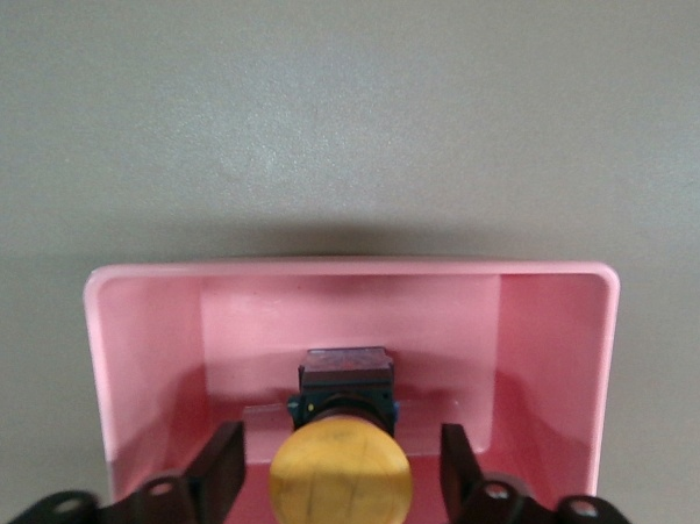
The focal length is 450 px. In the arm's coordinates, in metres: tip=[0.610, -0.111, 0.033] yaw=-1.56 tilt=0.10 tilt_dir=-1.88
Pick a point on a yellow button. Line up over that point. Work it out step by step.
Yellow button: at (340, 493)
Where the gripper would land: (345, 444)
Gap right in the image ≈ -0.003 m
Gap up in the image ≈ 0.011 m (measured parallel to the ground, though from here the point appears below the landing spot)
Image right, in the arm's axes = (cos(yaw), sin(yaw)) = (cos(-1.56), sin(-1.56)) = (0.011, -1.000)
Image up, in the arm's axes = (-sin(yaw), cos(yaw)) = (1.000, 0.011)
Move = gap right × image right + gap up × image up = -0.003 × (0.011, -1.000) + 0.011 × (1.000, 0.011) = (0.011, 0.003) m
Goal = tip + move = (0.610, -0.111) + (0.011, 0.003) = (0.621, -0.108) m
Distance to move = √(0.011² + 0.003²) = 0.011 m
Lined up before the move (within 0.02 m)? 0.011 < 0.02, so yes
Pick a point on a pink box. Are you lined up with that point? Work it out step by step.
Pink box: at (349, 271)
Where the gripper would land: (345, 444)
Gap right in the image ≈ 0.002 m
Gap up in the image ≈ 0.067 m
Image right, in the arm's axes = (cos(yaw), sin(yaw)) = (cos(-1.56), sin(-1.56)) = (0.011, -1.000)
Image up, in the arm's axes = (-sin(yaw), cos(yaw)) = (1.000, 0.011)
Move = gap right × image right + gap up × image up = 0.002 × (0.011, -1.000) + 0.067 × (1.000, 0.011) = (0.067, -0.001) m
Goal = tip + move = (0.610, -0.111) + (0.067, -0.001) = (0.677, -0.112) m
Distance to move = √(0.067² + (-0.001)²) = 0.067 m
Lined up (within 0.02 m)? 0.067 ≥ 0.02, so no
